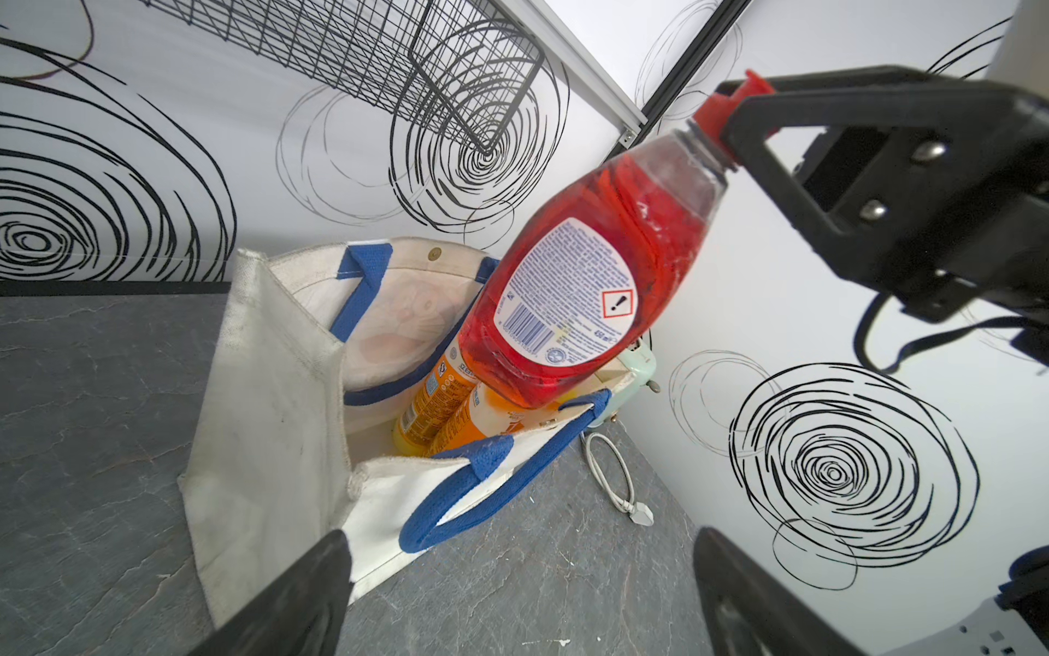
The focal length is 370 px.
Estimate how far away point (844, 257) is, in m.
0.148
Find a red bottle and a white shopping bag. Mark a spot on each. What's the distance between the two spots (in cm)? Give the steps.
Red bottle: pixel (595, 265), depth ~ 17.6 cm
White shopping bag: pixel (344, 317), depth ~ 27.9 cm
Difference in the image plane ~ 17.1 cm
Depth difference = 27.9 - 17.6 = 10.3 cm
Total distance = sqrt(difference in the image plane**2 + depth difference**2) = sqrt(17.1**2 + 10.3**2) = 20.0 cm
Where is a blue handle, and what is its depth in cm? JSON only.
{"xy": [420, 534], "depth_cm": 22.4}
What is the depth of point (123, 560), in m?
0.258
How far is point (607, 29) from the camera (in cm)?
54.0
